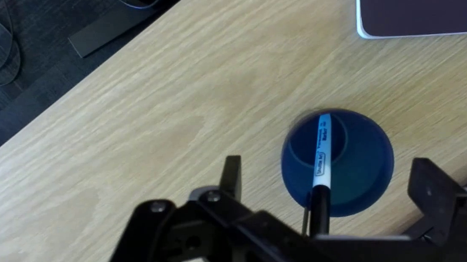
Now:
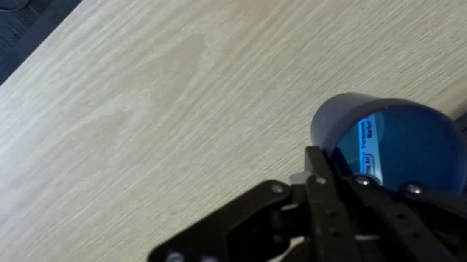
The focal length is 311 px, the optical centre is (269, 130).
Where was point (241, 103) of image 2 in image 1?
hidden
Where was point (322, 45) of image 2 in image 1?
hidden
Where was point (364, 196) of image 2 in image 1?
on the gripper
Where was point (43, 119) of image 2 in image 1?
out of view
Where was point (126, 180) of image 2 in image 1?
out of view
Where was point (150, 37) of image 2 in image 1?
[45, 187]
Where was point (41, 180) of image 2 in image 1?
out of view
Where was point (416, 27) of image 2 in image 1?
hidden
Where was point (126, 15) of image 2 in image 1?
[23, 168]
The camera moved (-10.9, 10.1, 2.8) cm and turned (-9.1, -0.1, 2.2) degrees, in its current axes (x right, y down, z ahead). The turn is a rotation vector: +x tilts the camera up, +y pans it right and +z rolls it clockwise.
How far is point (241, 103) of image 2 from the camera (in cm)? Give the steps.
Same point in image 1: hidden, so can't triangulate
Depth by eye ≈ 30.8 cm
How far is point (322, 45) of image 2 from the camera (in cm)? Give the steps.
Same point in image 1: hidden, so can't triangulate
Depth by eye ≈ 28.9 cm
